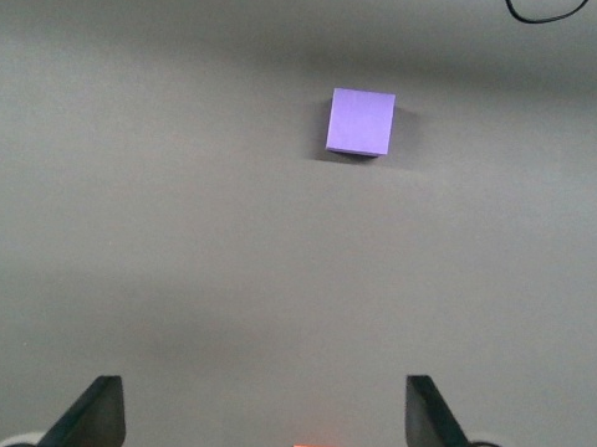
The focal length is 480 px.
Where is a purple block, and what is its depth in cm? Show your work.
Location: (362, 114)
Edge pixels: (330, 118), (391, 126)
Size in the image = √((391 − 330)² + (126 − 118)²) = 62 px
Real size ≈ 6.2 cm
Distance from the camera = focal length × real size ÷ size in the image = 480 × 6.2 ÷ 62 = 48.0 cm
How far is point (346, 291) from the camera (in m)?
0.559
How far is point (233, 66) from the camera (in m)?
0.545
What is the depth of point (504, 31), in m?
0.523
